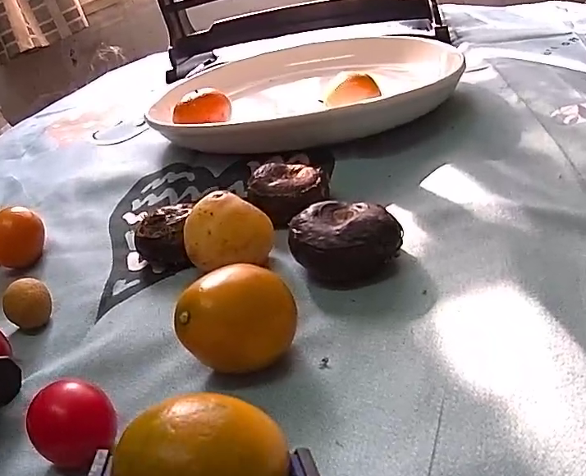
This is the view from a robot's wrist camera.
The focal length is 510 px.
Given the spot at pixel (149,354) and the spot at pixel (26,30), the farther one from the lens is the spot at pixel (26,30).
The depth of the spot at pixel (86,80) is 139 cm.
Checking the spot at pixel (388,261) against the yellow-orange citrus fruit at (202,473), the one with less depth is the yellow-orange citrus fruit at (202,473).
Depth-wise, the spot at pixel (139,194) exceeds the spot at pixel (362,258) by 14 cm.
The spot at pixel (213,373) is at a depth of 17 cm.
